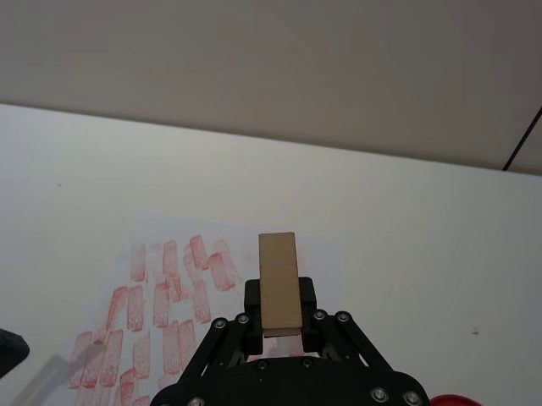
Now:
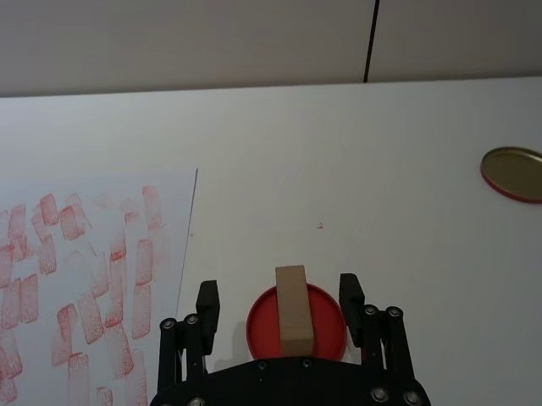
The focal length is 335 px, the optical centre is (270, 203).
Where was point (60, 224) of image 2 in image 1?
[211, 271]
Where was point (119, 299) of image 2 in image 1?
hidden
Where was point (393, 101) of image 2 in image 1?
out of view
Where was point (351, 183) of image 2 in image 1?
[504, 285]
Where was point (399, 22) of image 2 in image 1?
out of view
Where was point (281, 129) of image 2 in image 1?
[424, 209]
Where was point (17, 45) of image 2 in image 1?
[179, 85]
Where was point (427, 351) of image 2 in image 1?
out of view
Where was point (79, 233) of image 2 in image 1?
[229, 285]
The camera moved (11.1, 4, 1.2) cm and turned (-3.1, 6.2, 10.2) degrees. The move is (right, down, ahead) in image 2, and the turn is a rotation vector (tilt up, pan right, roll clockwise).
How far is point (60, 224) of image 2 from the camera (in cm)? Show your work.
Same point in image 1: (211, 271)
Lens distortion: small
With the camera's turn undone = (211, 271) rotated by (3.1, -6.2, -10.2) degrees = (185, 266)
Disparity in x = 185 − 60 = 125 px
Pixels from centre = 185 − 270 = -85 px
Depth = (focal length × move right − pixels from centre × move ahead) / disparity = (335 × 11.1 − (-85) × 1.2) / 125 = (3718.5 − (-102)) / 125 = 3820.5 / 125 = 30.6 cm
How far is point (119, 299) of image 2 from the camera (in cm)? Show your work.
Same point in image 1: hidden, so can't triangulate
Depth by eye ≈ 25.3 cm
